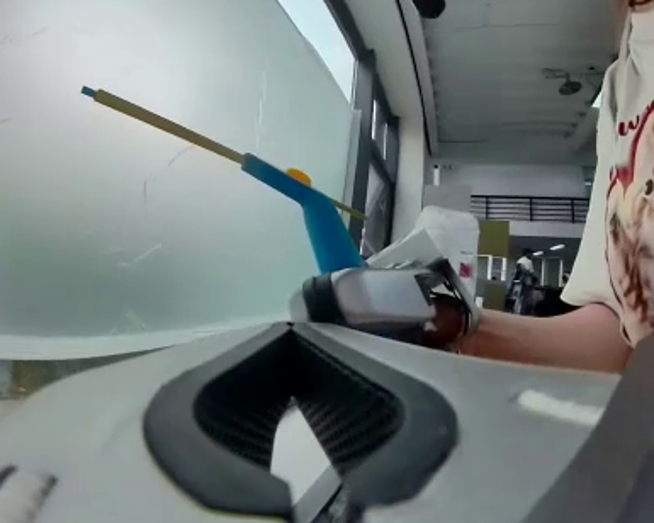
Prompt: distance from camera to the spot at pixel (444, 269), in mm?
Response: approximately 192 mm

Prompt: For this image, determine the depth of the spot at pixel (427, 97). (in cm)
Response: approximately 203.3 cm

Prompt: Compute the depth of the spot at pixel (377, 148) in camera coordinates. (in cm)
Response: approximately 170.7 cm

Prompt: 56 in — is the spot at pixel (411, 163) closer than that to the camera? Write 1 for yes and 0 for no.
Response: 0

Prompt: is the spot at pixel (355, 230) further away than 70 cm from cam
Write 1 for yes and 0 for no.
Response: 1

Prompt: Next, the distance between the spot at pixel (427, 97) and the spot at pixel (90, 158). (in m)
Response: approximately 2.584 m

